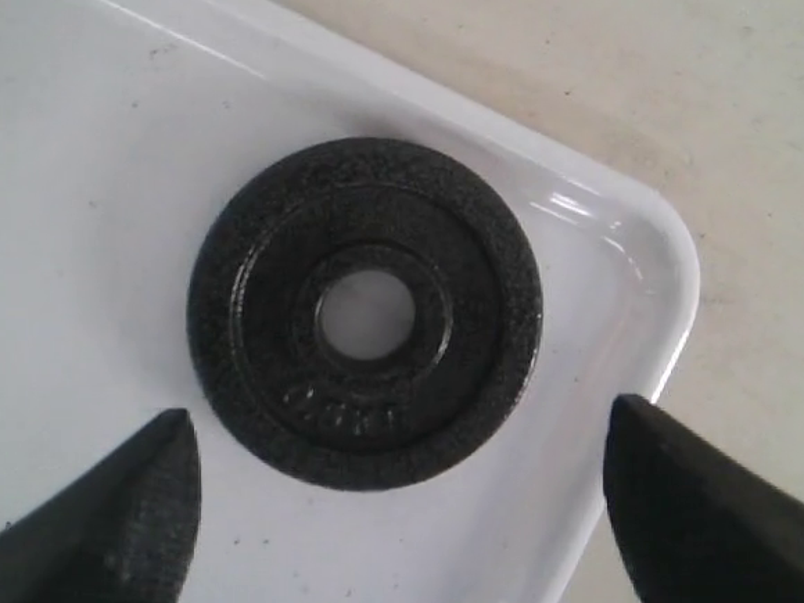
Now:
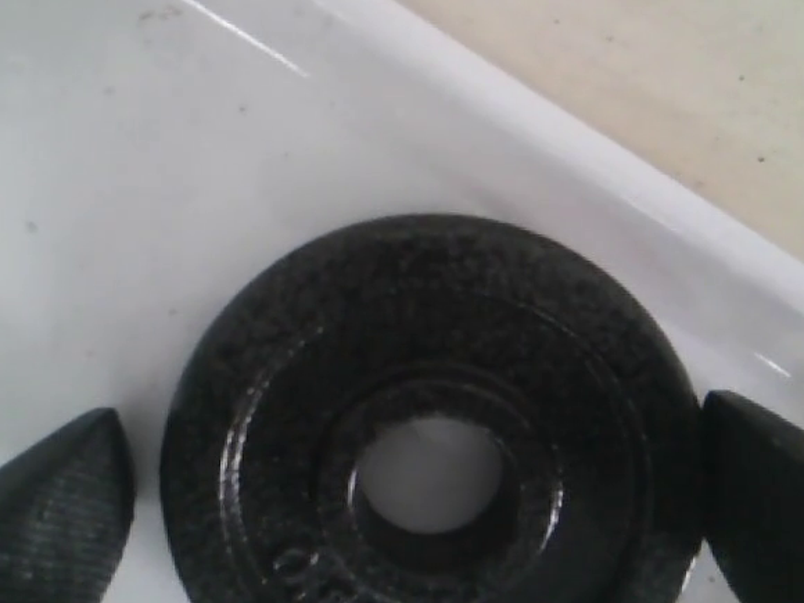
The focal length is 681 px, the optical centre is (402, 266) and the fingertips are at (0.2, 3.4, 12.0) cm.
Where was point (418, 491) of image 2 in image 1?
[360, 332]
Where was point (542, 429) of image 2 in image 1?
[434, 269]
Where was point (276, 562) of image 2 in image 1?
[285, 397]
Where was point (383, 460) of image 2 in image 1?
[334, 314]
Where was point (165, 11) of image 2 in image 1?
[167, 47]
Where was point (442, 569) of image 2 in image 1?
[389, 366]
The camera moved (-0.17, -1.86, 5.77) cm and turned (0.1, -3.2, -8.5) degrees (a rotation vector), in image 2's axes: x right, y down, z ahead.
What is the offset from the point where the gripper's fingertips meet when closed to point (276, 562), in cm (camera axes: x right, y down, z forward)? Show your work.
In image 1: (285, 397)
Lens distortion: small
Corrected for the turn = (285, 397) rotated by (-0.1, 3.2, 8.5) degrees = (306, 381)
Disparity in y = 381 - 562 = -181 px
Pixels from centre = 381 - 266 = 115 px
Depth = (focal length × move down - pixels from centre × move ahead) / disparity = (681 × (-1.86) - 115 × 5.77) / (-181) = (-1266.66 - 663.55) / (-181) = -1930.21 / (-181) = 10.7 cm
Right of the camera = (x - centre x) × depth / focal length = (276 - 402) × 10.7 / 681 = -2.0 cm
Down from the camera = (y - centre y) × depth / focal length = (562 - 266) × 10.7 / 681 = 4.7 cm
From the fingertips = (right, down, depth) - fingertips = (-2.0, 4.7, 10.7) - (0.2, 3.4, 12.0) = (-2.2, 1.3, -1.3) cm
Would the fingertips close on that exact spot? maybe
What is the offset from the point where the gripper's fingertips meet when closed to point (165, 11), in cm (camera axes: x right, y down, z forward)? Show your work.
In image 1: (167, 47)
Lens distortion: small
Corrected for the turn = (167, 47) rotated by (-0.1, 3.2, 8.5) degrees = (243, 23)
Disparity in x = 243 - 165 = 78 px
Pixels from centre = 243 - 402 = -159 px
Depth = (focal length × move right - pixels from centre × move ahead) / disparity = (681 × (-0.17) - (-159) × 5.77) / 78 = (-115.77 - (-917.43)) / 78 = 801.66 / 78 = 10.3 cm
Right of the camera = (x - centre x) × depth / focal length = (165 - 402) × 10.3 / 681 = -3.6 cm
Down from the camera = (y - centre y) × depth / focal length = (11 - 266) × 10.3 / 681 = -3.9 cm
From the fingertips = (right, down, depth) - fingertips = (-3.6, -3.9, 10.3) - (0.2, 3.4, 12.0) = (-3.8, -7.3, -1.7) cm
Would the fingertips close on that exact spot? no
